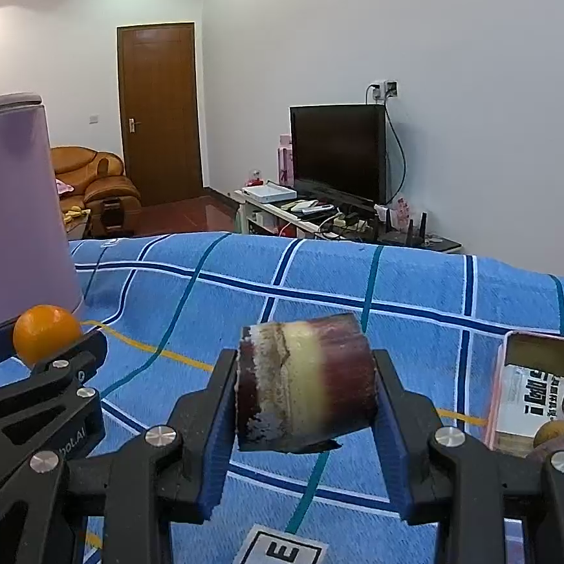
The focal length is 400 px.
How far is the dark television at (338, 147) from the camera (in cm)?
199.2
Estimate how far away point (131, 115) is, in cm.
382.1
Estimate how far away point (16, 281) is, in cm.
28.9
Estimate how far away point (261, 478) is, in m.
0.19
